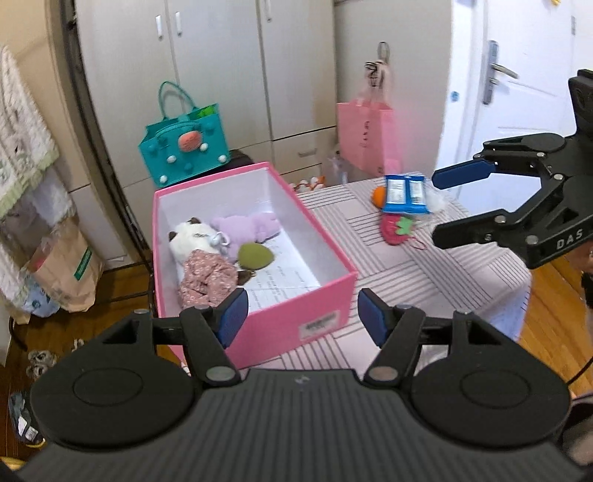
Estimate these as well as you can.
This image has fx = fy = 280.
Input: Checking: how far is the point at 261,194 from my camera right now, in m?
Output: 0.505 m
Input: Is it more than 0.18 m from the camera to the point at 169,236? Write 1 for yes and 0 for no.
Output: 1
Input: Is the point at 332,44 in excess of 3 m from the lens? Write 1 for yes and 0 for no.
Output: 0
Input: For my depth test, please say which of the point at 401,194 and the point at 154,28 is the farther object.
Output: The point at 154,28
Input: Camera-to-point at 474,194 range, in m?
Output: 0.928 m
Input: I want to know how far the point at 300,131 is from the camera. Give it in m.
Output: 1.255 m
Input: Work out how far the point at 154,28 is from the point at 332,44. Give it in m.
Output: 0.770 m
